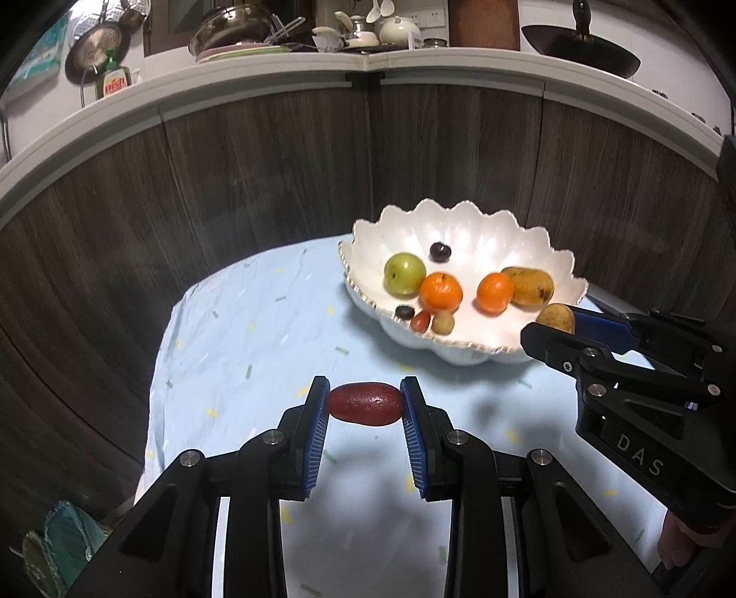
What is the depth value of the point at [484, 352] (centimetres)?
19.3 centimetres, roughly.
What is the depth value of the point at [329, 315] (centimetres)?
It's 32.4 centimetres away.
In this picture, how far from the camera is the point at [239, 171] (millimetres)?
It's about 403 millimetres away.
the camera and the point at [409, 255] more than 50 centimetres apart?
nope
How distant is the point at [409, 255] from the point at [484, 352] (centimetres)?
Straight line: 15.6 centimetres.
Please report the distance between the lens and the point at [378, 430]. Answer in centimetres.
I'd say 22.0 centimetres.
